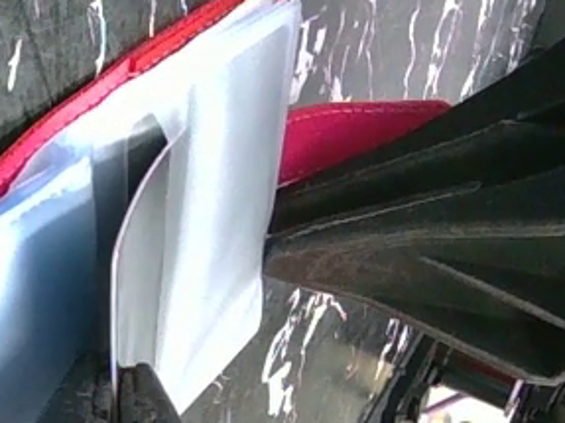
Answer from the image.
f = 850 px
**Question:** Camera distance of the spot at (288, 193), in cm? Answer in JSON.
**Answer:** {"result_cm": 21.9}

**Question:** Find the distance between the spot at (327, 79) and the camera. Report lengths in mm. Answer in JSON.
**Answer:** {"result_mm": 247}

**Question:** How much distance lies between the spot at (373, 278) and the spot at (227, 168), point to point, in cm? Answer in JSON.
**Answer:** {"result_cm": 5.6}

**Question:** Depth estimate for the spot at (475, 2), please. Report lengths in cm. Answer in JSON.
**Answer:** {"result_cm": 38.7}

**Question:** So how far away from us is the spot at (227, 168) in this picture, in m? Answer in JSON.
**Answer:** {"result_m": 0.183}

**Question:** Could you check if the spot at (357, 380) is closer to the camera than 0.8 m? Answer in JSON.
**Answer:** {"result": true}

